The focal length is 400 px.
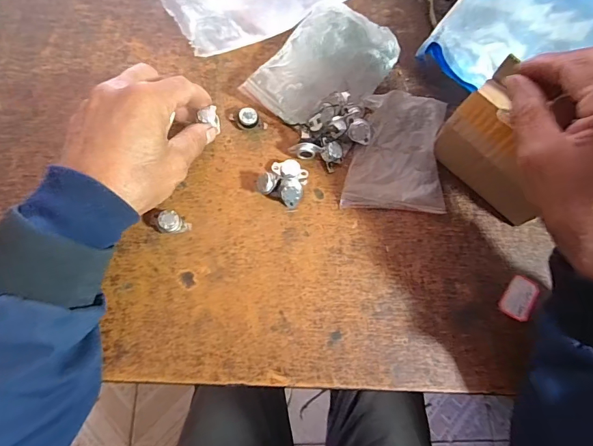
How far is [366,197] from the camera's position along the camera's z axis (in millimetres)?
343

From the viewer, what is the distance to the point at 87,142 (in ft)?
0.886

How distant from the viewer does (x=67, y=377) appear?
10.19 inches

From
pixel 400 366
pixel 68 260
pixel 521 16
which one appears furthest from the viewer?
pixel 521 16

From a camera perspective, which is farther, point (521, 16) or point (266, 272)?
point (521, 16)

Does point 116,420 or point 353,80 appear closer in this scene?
point 353,80

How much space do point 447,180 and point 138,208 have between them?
10.19 inches

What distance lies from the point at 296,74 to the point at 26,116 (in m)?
0.241

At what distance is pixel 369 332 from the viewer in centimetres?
31.2

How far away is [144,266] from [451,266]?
0.250m

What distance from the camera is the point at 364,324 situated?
12.34 inches

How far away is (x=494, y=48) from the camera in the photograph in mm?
377

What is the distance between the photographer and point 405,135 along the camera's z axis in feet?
1.194

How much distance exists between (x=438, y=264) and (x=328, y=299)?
99 mm

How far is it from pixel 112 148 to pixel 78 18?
21.4 centimetres

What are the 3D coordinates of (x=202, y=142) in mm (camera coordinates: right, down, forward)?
(-77, -66, 331)

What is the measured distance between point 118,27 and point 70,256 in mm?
261

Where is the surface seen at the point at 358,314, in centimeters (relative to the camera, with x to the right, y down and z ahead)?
(4.9, 7.2, 31.5)

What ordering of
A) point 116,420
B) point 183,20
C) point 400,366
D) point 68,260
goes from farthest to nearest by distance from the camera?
point 116,420, point 183,20, point 400,366, point 68,260

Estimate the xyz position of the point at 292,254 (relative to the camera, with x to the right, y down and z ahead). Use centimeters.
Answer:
(-0.3, 2.6, 32.8)

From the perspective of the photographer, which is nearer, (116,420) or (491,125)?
(491,125)

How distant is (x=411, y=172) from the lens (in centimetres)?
35.6

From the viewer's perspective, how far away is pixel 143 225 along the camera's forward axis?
1.073ft
